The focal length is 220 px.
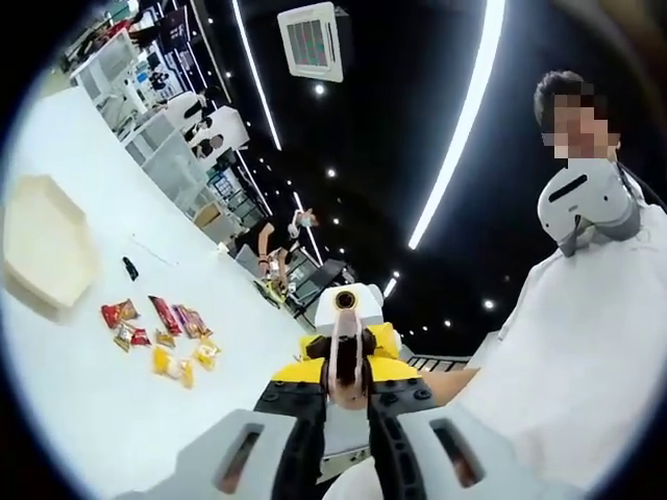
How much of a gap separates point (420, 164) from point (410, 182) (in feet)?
1.22

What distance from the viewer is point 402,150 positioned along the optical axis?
7.767ft

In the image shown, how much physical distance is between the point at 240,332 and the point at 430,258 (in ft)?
10.79

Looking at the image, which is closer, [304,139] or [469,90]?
[469,90]

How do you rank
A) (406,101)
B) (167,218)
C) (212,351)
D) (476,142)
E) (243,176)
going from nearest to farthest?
1. (212,351)
2. (167,218)
3. (476,142)
4. (406,101)
5. (243,176)

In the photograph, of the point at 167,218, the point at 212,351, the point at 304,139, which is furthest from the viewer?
the point at 304,139

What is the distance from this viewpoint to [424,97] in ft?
5.27

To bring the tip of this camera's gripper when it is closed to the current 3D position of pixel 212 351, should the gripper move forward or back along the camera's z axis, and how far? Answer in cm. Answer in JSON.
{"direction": "forward", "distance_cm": 22.4}

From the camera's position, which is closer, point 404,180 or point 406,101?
point 406,101

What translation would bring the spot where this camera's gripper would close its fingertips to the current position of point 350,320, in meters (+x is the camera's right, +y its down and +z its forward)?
(0.015, 0.018, 0.101)

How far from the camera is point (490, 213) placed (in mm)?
2000

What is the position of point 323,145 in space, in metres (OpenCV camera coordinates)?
(-0.267, -1.861, 3.374)

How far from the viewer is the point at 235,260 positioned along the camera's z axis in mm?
1575

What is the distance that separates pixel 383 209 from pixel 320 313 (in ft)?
11.30

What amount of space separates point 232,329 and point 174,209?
71.8cm

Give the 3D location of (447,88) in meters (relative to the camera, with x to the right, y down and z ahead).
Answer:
(0.968, -1.498, 1.351)

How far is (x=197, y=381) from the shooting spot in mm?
263

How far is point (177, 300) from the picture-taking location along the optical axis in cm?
40.1

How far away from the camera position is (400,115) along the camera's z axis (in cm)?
198.9

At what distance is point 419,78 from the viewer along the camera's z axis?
1461 mm

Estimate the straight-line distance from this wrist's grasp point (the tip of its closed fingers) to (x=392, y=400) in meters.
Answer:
0.06

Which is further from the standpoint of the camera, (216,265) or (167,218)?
(216,265)

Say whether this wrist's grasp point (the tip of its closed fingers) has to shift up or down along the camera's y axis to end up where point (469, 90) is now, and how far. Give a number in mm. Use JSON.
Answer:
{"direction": "up", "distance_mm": 1164}

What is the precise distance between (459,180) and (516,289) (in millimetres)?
1708

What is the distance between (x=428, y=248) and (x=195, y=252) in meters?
3.19

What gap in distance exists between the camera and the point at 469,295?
123.26 inches

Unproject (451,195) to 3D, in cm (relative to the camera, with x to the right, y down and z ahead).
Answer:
(132.4, -70.9, 227.6)
